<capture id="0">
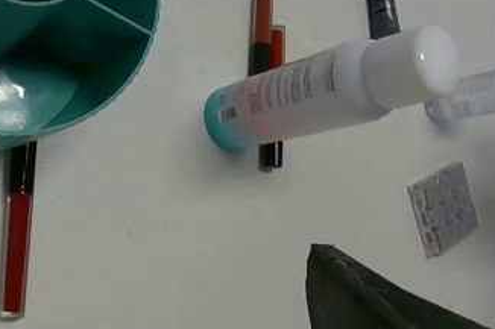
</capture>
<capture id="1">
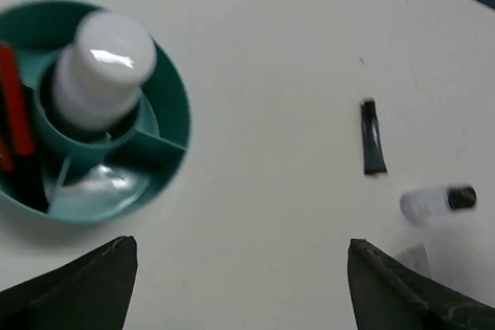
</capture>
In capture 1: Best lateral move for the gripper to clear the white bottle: left.
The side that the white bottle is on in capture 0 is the right.
